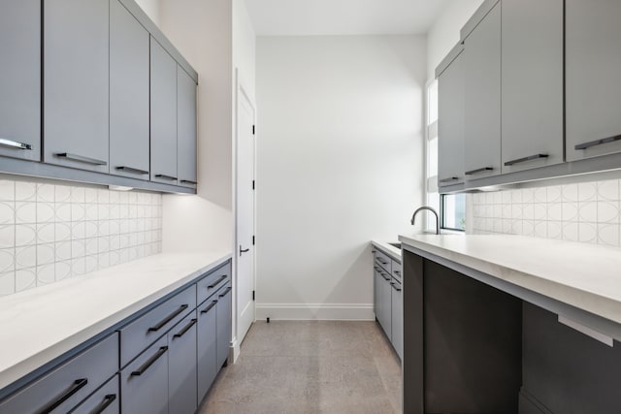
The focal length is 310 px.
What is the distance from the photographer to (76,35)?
1280 millimetres

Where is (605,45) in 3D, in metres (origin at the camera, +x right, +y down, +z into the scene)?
(0.92, -0.50, 0.96)

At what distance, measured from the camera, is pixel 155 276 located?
1604mm

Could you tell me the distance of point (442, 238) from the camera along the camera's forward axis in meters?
1.81

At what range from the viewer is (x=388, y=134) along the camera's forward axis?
359 centimetres

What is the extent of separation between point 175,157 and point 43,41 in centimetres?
105

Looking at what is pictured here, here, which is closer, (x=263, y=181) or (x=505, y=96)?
(x=505, y=96)

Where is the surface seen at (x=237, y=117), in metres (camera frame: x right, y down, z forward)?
(-0.63, -0.77, 2.68)

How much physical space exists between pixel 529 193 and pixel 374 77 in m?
2.27

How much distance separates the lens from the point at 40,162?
1110 mm

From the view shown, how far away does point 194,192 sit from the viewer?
2482 millimetres

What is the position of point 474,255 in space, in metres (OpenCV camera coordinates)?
(0.60, 0.18, 1.13)

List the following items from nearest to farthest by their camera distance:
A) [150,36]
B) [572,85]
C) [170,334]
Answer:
[572,85] < [170,334] < [150,36]

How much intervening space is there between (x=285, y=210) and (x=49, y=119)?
256 cm

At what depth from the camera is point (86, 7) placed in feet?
4.41

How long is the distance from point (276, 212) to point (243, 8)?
2077mm

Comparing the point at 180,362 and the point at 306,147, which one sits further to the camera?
the point at 306,147

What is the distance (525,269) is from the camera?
87cm

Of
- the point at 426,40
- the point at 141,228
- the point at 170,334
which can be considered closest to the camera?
the point at 170,334

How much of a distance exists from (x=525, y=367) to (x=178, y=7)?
11.6 ft

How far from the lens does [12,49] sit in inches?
39.5

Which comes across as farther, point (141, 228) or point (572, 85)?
point (141, 228)

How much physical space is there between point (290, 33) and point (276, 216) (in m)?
2.10
